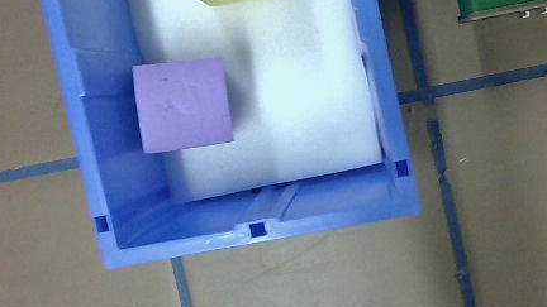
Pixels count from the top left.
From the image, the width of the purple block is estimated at 0.06 metres.
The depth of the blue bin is 0.40 metres.
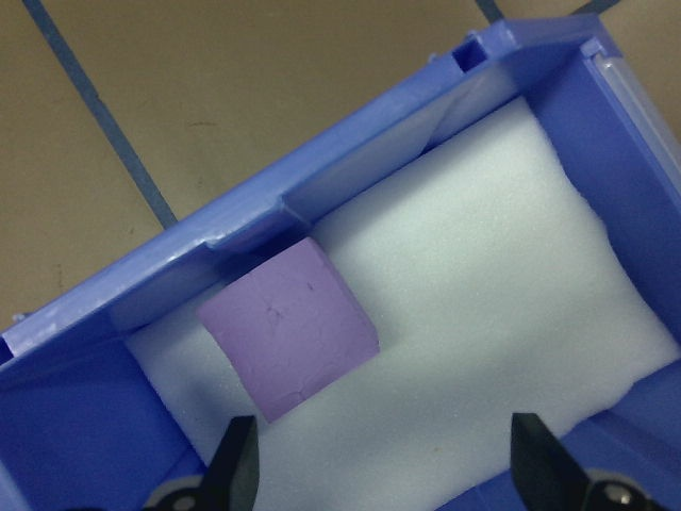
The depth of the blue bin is 0.21 metres.
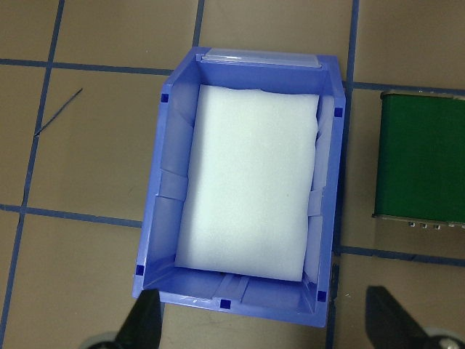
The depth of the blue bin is 0.45 metres.
